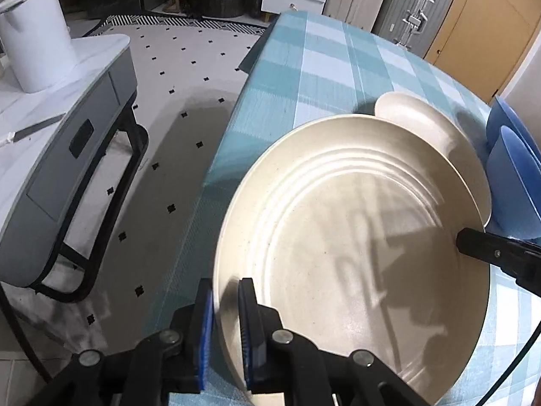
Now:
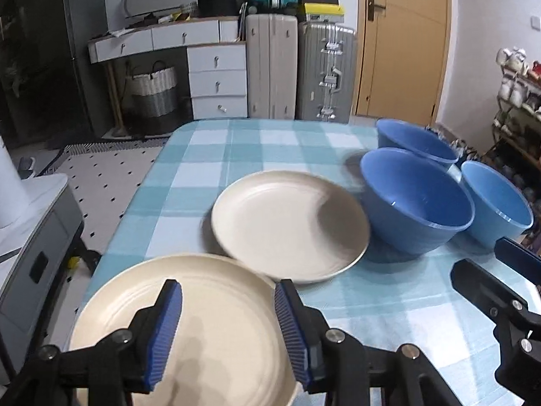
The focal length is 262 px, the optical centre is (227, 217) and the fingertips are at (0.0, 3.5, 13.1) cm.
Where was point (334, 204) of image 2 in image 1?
[460, 155]
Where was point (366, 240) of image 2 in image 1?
[490, 205]
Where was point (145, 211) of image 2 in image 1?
[276, 90]
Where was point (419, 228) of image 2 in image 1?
[533, 218]
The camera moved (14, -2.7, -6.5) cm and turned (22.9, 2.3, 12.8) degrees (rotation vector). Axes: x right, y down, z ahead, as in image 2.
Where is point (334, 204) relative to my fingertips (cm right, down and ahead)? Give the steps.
Match in image 1: (460, 155)
Lens distortion: too large to triangulate
Estimated depth ~ 34.6 cm
Right of the camera ~ 14.9 cm
Down from the camera ~ -1.9 cm
From the fingertips = (right, down, depth) - fingertips = (14.9, -1.9, 34.6) - (0.0, 3.5, 13.1) = (14.9, -5.4, 21.5) cm
Would the fingertips close on that exact spot? no
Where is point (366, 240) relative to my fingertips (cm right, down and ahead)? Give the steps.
Match in image 1: (490, 205)
Lens distortion: too large to triangulate
Estimated depth ~ 27.0 cm
Right of the camera ~ 16.0 cm
Down from the camera ~ 2.5 cm
From the fingertips = (right, down, depth) - fingertips = (16.0, 2.5, 27.0) - (0.0, 3.5, 13.1) = (16.0, -1.0, 13.9) cm
Would the fingertips close on that exact spot? no
